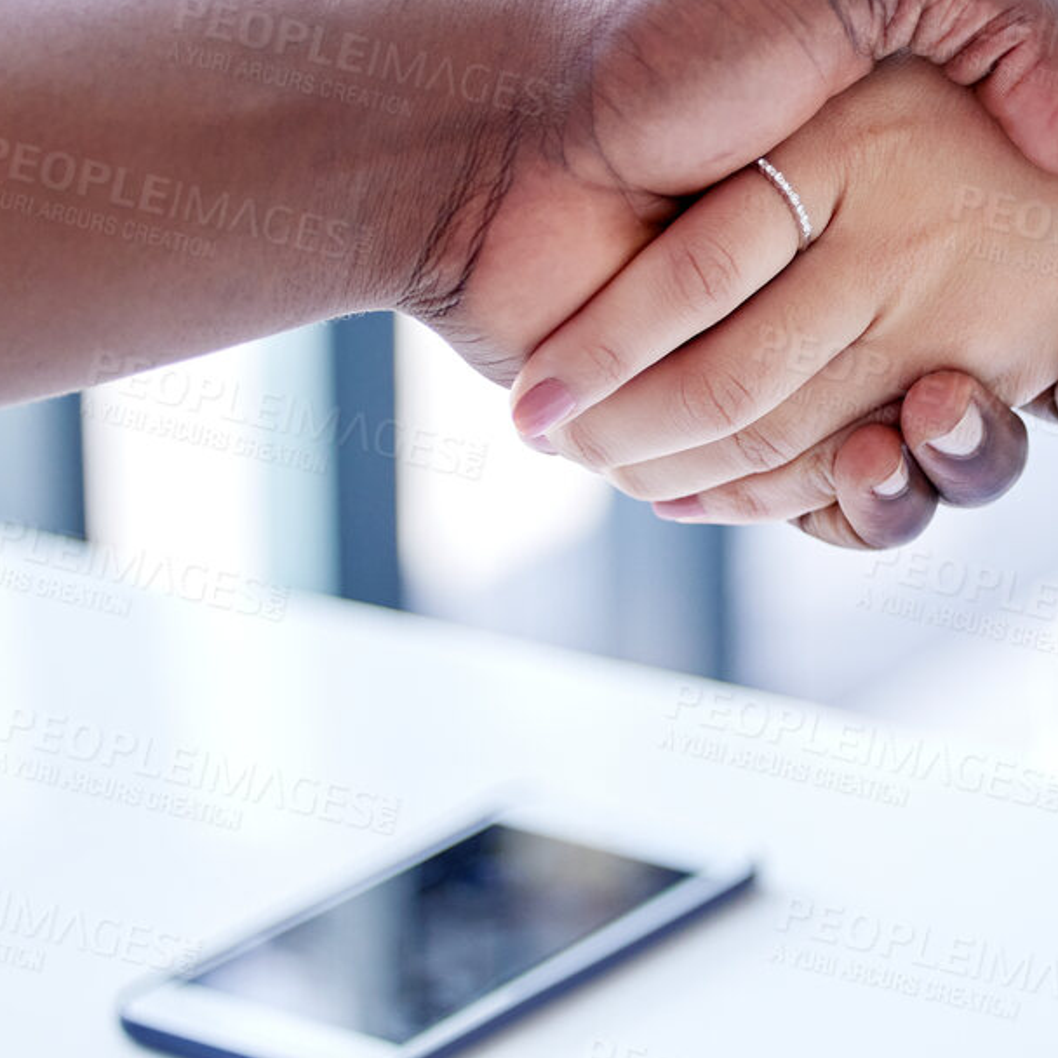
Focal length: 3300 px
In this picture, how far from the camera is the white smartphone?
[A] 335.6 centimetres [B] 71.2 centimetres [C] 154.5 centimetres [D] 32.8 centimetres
B
